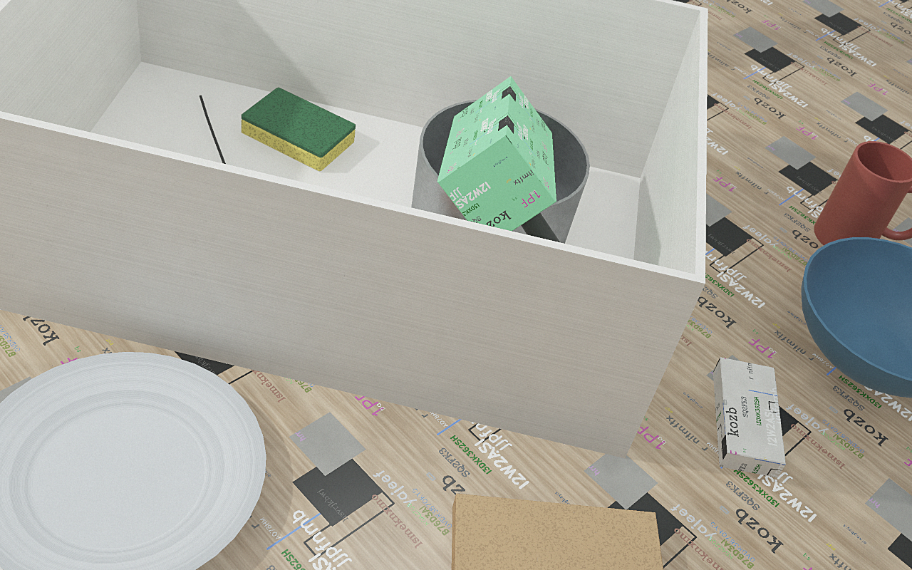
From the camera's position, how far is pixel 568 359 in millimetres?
840

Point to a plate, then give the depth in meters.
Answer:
[125, 466], 0.830 meters

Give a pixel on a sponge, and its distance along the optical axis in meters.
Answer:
(298, 128), 1.119 meters

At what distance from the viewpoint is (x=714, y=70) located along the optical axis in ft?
4.532

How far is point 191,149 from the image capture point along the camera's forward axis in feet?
3.635

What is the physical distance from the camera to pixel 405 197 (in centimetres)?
110.7

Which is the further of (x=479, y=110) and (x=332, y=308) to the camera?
(x=479, y=110)

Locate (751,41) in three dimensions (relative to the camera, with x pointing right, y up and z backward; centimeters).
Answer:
(40.7, 33.6, -144.8)

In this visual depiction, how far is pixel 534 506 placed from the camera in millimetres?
841

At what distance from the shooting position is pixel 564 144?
3.557 feet

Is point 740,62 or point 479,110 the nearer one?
point 479,110

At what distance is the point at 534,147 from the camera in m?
0.927

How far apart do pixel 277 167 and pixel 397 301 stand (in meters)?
0.344

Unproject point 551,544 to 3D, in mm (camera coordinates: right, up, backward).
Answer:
(75, -203, -820)

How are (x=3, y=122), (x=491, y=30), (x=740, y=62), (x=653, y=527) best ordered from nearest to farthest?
(x=3, y=122) → (x=653, y=527) → (x=491, y=30) → (x=740, y=62)

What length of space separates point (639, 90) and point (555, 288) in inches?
15.86

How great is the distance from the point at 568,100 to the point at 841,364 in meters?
0.395

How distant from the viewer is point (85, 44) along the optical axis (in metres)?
1.042

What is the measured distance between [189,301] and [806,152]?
787 mm
